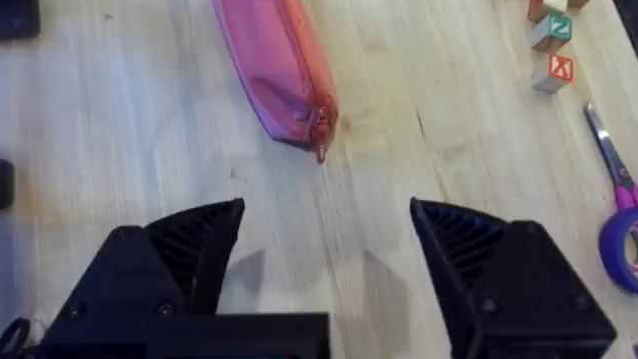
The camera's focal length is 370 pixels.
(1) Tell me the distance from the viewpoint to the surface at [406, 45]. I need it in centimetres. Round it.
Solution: 44
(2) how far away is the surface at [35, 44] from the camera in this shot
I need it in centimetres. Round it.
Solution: 38
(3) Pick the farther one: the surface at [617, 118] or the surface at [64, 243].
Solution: surface at [617, 118]
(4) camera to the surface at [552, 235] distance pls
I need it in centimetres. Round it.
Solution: 40
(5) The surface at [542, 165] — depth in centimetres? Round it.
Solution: 42
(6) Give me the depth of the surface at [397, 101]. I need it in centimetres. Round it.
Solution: 42
